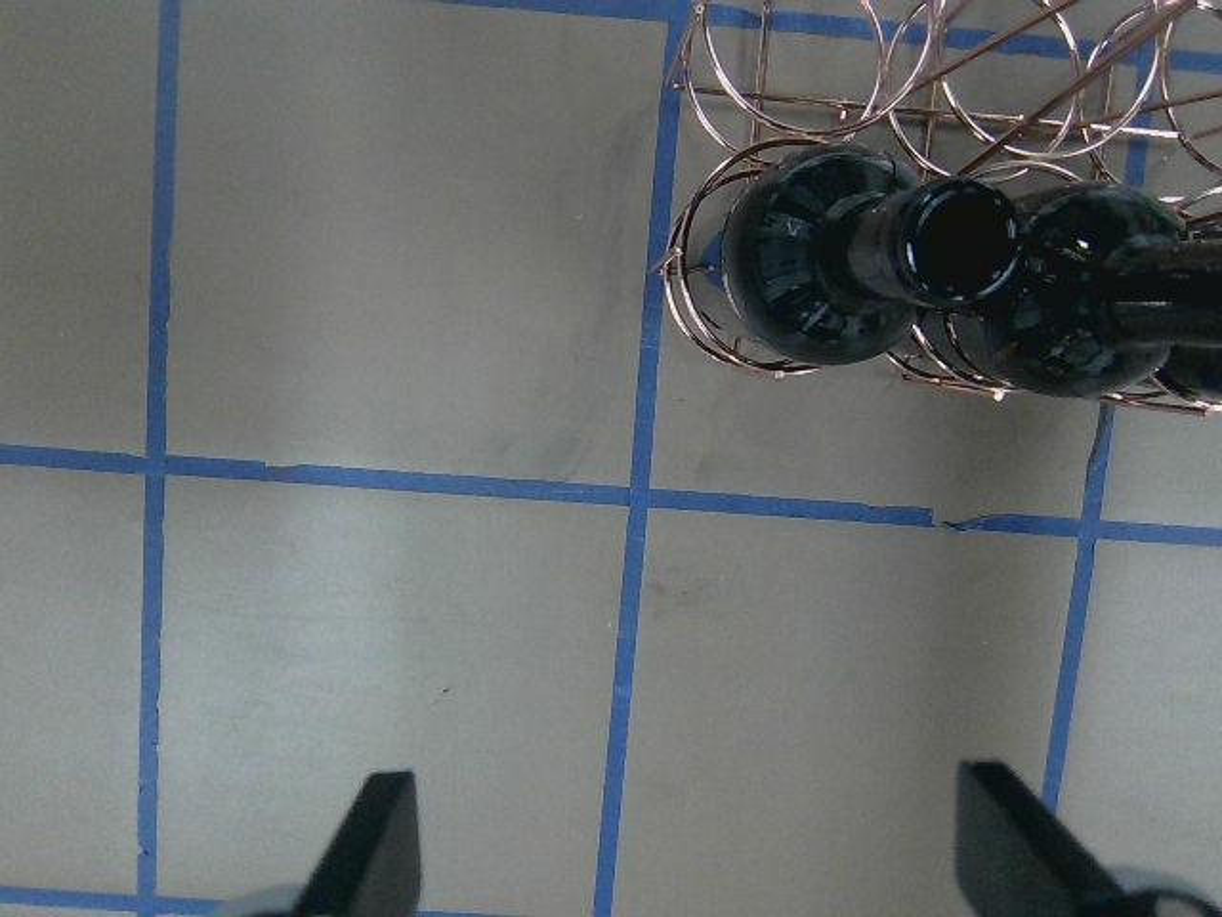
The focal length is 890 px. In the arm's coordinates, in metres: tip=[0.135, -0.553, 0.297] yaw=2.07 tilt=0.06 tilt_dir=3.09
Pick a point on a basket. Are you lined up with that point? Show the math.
Basket: pixel (800, 77)
Going straight down, the gripper lands at: (620, 538)
Error right in the image ~ 0.094 m
Error up in the image ~ 0.227 m
Image right, in the arm's axes = (cos(yaw), sin(yaw)) = (cos(2.07), sin(2.07)) = (-0.479, 0.878)
Image up, in the arm's axes = (-sin(yaw), cos(yaw)) = (-0.878, -0.479)
Move = error right * image right + error up * image up = 0.094 * (-0.479, 0.878) + 0.227 * (-0.878, -0.479) = (-0.244, -0.026) m
Goal = tip + move = (0.135, -0.553) + (-0.244, -0.026) = (-0.109, -0.579) m
Length of the move = sqrt((-0.244)**2 + (-0.026)**2) = 0.245 m
Lined up (within 0.02 m)? 0.245 >= 0.02, so no
